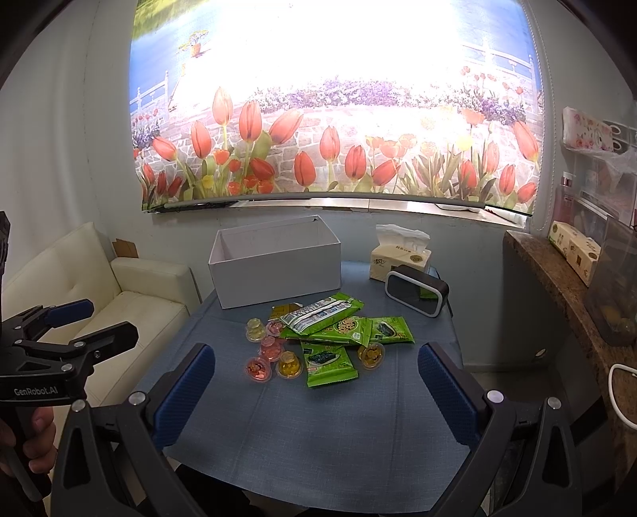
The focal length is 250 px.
[request] How wide do my fingers need to spread to hold the green snack bag at x=328, y=363 in millimeters? Digits only.
[reply] 70
[request] Estimate depth: the tissue box at x=388, y=257. Answer in millimeters. Digits only.
[reply] 553
[request] Distance of the green snack bag at x=328, y=363 relative to the tissue box at x=388, y=257 in millimeters? Digits only.
[reply] 297
[request] What's the depth of the green snack bag at x=328, y=363 in this frame in millimeters? Digits only.
[reply] 373
